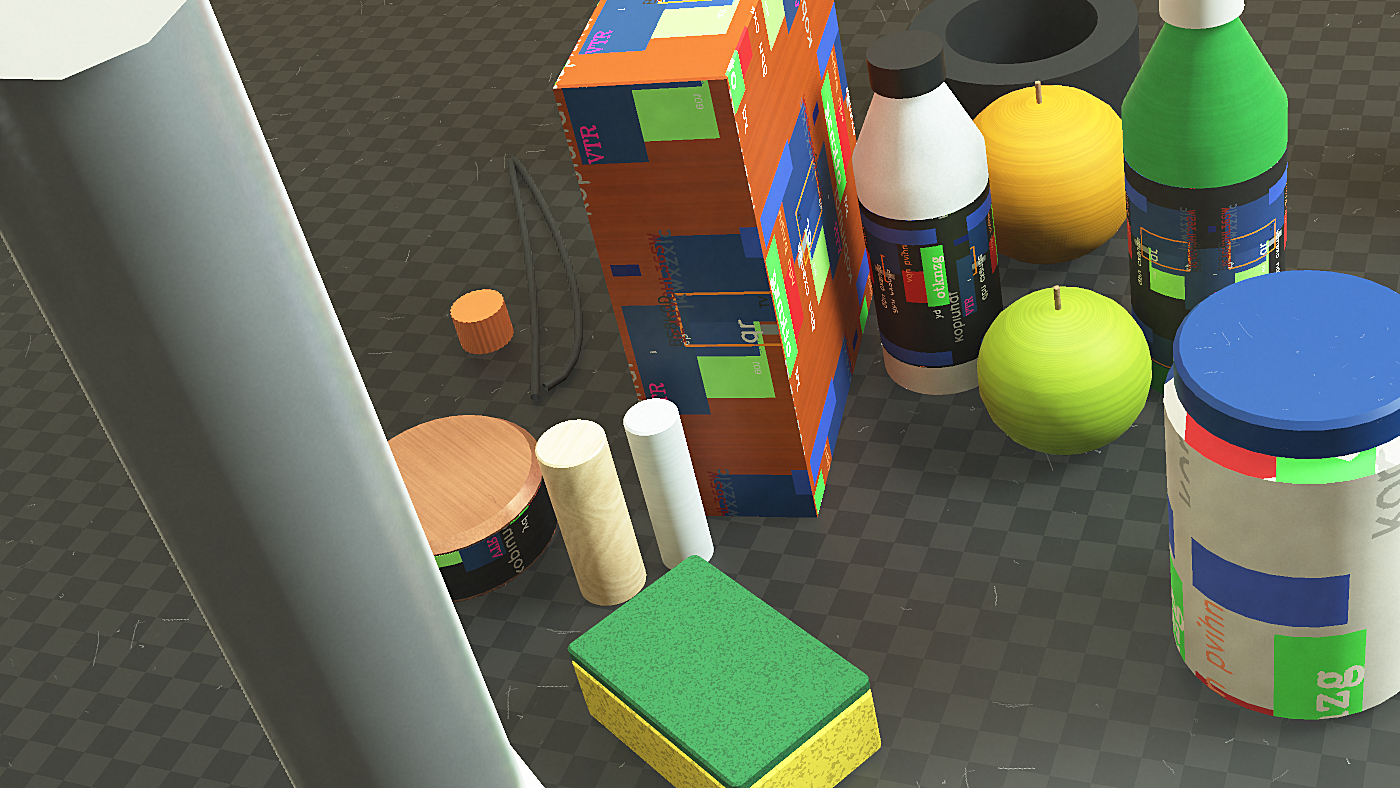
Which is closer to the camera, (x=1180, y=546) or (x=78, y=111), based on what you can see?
(x=78, y=111)

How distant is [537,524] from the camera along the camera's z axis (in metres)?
0.736

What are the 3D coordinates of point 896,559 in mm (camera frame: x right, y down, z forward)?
(77, 64, 707)

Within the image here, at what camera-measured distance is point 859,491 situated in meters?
0.741

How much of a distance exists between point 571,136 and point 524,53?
0.479 meters

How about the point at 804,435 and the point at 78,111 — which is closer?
the point at 78,111

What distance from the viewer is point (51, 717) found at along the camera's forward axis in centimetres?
72.9

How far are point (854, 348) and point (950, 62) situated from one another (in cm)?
18.1

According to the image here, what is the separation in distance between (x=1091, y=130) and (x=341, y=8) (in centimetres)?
59.4

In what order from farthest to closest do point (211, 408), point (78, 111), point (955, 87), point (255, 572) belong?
point (955, 87), point (255, 572), point (211, 408), point (78, 111)

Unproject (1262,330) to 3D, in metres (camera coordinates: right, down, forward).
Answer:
(0.175, -0.020, 0.566)

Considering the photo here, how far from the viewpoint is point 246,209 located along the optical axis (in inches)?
12.39

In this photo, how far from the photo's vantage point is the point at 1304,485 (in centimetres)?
54.0

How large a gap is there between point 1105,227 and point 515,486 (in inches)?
11.23

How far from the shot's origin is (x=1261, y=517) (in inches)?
21.81

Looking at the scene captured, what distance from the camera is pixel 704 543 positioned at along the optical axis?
0.719 metres

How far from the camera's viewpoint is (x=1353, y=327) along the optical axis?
558 mm
